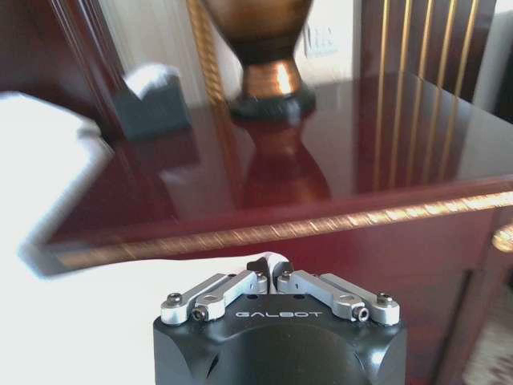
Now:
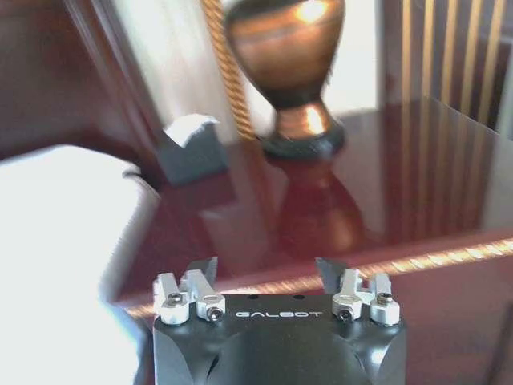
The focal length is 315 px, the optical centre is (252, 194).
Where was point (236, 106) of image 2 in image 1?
[207, 69]
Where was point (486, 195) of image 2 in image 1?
[453, 155]
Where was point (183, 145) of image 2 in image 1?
[140, 94]
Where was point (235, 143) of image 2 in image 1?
[203, 106]
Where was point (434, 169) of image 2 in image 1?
[404, 132]
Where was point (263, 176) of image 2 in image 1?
[227, 135]
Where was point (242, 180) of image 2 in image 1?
[204, 138]
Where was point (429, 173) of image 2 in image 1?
[398, 136]
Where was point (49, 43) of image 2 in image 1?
out of view
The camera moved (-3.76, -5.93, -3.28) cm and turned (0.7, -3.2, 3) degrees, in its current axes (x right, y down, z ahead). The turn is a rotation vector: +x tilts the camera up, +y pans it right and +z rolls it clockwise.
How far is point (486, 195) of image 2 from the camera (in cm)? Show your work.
Same point in image 1: (453, 155)
Lens distortion: small
Without the rotation = (453, 155) rotated by (-0.7, 3.2, -3) degrees = (476, 146)
Parallax in y = 146 - 195 = -49 px
Pixels from centre = 146 - 194 = -48 px
Depth = (focal length × move down - pixels from centre × move ahead) / parallax = (315 × (-5.93) - (-48) × (-3.28)) / (-49) = (-1867.95 - 157.44) / (-49) = -2025.39 / (-49) = 41.3 cm
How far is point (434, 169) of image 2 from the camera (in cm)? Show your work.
Same point in image 1: (404, 132)
Lens distortion: small
Without the rotation = (404, 132) rotated by (-0.7, 3.2, -3) degrees = (422, 126)
Parallax in y = 126 - 169 = -43 px
Pixels from centre = 126 - 194 = -68 px
Depth = (focal length × move down - pixels from centre × move ahead) / parallax = (315 × (-5.93) - (-68) × (-3.28)) / (-43) = (-1867.95 - 223.04) / (-43) = -2090.99 / (-43) = 48.6 cm
